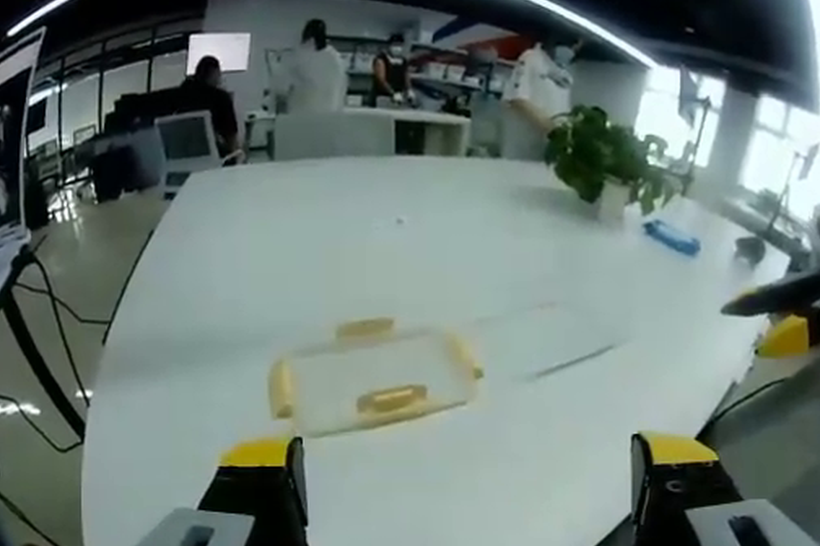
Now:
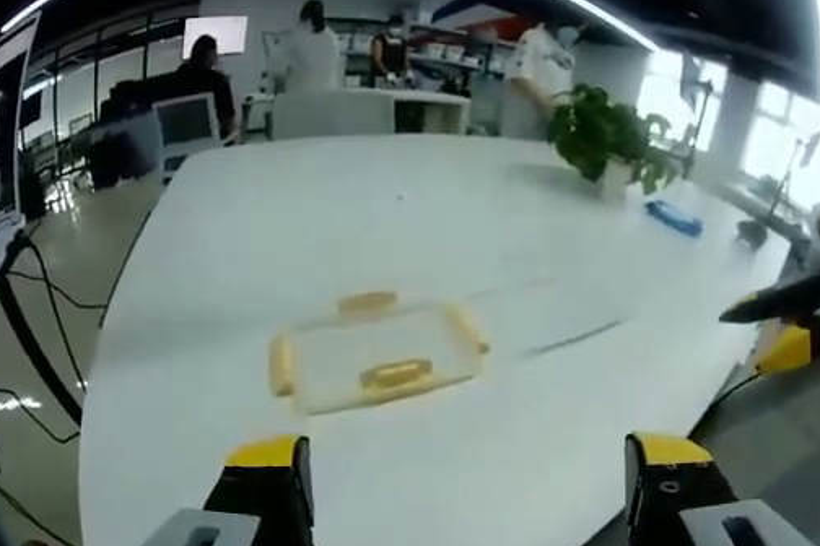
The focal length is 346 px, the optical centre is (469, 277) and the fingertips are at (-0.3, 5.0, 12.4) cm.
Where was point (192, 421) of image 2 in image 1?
[193, 439]
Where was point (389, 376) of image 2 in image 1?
[385, 401]
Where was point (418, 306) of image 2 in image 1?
[416, 332]
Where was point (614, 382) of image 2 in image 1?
[611, 404]
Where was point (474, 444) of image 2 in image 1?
[468, 467]
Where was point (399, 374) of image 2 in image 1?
[394, 399]
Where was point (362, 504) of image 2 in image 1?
[358, 522]
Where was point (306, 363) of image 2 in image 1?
[305, 387]
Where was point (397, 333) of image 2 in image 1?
[394, 359]
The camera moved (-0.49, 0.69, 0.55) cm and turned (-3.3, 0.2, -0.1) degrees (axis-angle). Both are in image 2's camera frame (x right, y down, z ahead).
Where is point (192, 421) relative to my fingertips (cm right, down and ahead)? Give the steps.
Match in image 1: (193, 439)
Lens distortion: too large to triangulate
Estimated depth ≈ 19.9 cm
Right of the camera ≈ -23.1 cm
Down from the camera ≈ 12.0 cm
From the fingertips = (right, down, depth) − fingertips = (-23.1, 12.0, 19.9) − (-0.3, 5.0, 12.4) = (-22.8, 7.0, 7.5) cm
Is that point where the fingertips would close? no
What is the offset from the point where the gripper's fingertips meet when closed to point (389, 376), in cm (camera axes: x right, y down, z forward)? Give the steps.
Match in image 1: (385, 401)
Lens distortion: small
Without the rotation = (385, 401) rotated by (3.3, -0.2, 0.1) degrees = (385, 379)
Parallax in x = 385 − 389 = -4 px, too small to triangulate
Estimated depth ≈ 26.0 cm
Right of the camera ≈ -6.3 cm
Down from the camera ≈ 7.8 cm
From the fingertips = (right, down, depth) − fingertips = (-6.3, 7.8, 26.0) − (-0.3, 5.0, 12.4) = (-6.0, 2.8, 13.6) cm
Is that point where the fingertips would close? no
